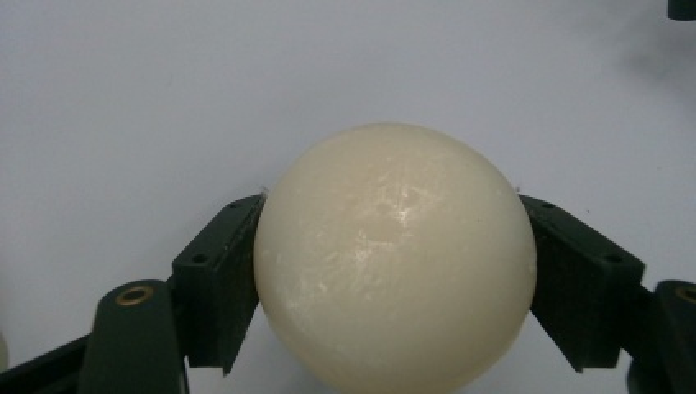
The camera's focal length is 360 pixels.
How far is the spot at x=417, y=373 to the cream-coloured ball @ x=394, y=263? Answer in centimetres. Roughly 1.9 centimetres.
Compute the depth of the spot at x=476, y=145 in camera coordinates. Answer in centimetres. Roughly 17.6 centimetres from the viewpoint.
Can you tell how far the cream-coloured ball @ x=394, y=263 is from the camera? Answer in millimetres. It's about 65 millimetres away.
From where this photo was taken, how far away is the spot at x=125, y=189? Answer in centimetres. The spot at x=125, y=189 sits about 16.8 centimetres away.
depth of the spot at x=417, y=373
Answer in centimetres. That's 6.1 centimetres.
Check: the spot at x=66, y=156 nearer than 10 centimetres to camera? no
